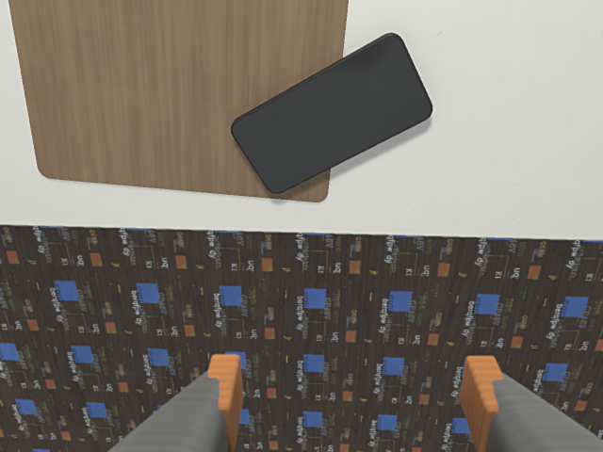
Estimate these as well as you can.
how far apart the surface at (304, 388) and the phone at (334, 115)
1154mm
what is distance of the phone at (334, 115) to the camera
398mm
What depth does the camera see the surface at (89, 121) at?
419mm
